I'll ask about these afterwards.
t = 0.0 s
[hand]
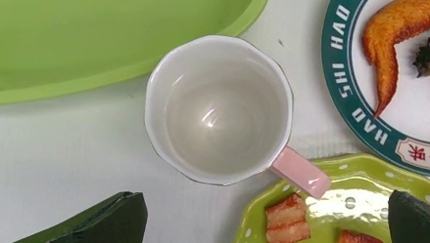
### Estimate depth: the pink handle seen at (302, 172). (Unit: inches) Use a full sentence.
From the viewpoint of this photo, the pink handle seen at (302, 172) is 9.5 inches away.

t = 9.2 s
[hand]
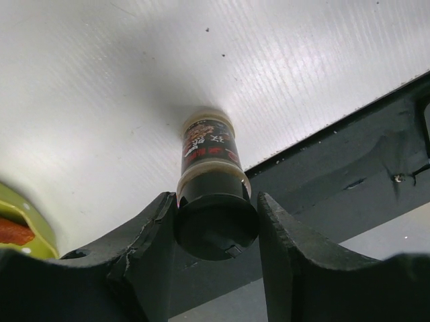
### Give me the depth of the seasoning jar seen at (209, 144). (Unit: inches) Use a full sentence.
From where the picture was taken, the seasoning jar seen at (209, 144) is about 6.7 inches away.

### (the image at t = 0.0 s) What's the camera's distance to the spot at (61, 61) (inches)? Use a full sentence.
The estimated depth of the spot at (61, 61) from the camera is 14.7 inches.

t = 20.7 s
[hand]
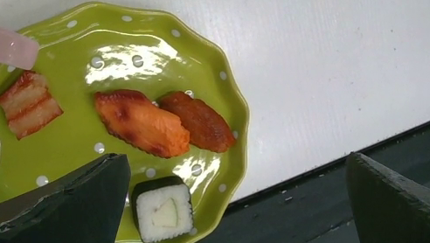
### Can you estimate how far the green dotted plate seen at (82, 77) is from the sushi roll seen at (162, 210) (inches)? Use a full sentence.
The sushi roll seen at (162, 210) and the green dotted plate seen at (82, 77) are 4.4 inches apart.

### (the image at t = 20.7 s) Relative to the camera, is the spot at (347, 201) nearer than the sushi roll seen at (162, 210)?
Nope.

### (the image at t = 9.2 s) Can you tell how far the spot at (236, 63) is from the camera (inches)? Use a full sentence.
The distance from the camera to the spot at (236, 63) is 7.9 inches.

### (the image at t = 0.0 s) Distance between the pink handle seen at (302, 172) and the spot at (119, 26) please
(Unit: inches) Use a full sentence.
The straight-line distance between the pink handle seen at (302, 172) and the spot at (119, 26) is 8.4 inches.

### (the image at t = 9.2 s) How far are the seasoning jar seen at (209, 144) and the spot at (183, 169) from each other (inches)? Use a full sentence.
The real-world distance between the seasoning jar seen at (209, 144) and the spot at (183, 169) is approximately 0.9 inches.

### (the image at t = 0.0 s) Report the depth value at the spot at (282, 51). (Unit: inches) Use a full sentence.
Relative to the camera, the spot at (282, 51) sits at a depth of 13.9 inches.

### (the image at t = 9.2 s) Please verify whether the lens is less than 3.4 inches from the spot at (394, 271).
Yep.

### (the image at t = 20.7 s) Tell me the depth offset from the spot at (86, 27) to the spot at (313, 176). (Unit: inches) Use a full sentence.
Along the optical axis, the spot at (313, 176) is offset behind the spot at (86, 27) by 4.2 inches.

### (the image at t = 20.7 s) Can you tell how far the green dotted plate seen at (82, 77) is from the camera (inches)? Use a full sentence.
From where the picture was taken, the green dotted plate seen at (82, 77) is about 10.8 inches away.

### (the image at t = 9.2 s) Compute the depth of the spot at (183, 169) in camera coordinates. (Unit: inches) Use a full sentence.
The distance between the camera and the spot at (183, 169) comes out to 6.4 inches.

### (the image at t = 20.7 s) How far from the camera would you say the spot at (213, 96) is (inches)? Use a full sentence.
The range from the camera to the spot at (213, 96) is 12.1 inches.

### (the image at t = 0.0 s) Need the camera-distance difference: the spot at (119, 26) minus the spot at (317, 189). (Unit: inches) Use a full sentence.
Subtracting the depth of the spot at (317, 189) from that of the spot at (119, 26) gives 5.1 inches.

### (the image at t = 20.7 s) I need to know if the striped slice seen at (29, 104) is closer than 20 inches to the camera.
Yep.

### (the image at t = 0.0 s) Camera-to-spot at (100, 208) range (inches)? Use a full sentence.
The distance between the lens and the spot at (100, 208) is 5.0 inches.

